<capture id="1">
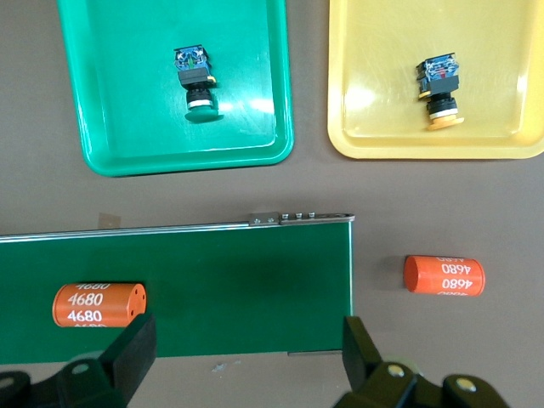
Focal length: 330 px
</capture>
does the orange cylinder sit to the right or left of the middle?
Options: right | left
left

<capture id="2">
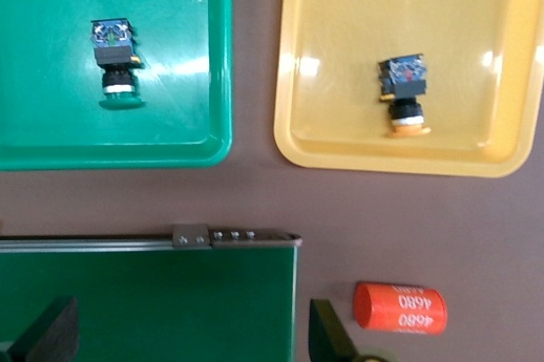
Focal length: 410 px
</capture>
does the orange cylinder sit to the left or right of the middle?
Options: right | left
right

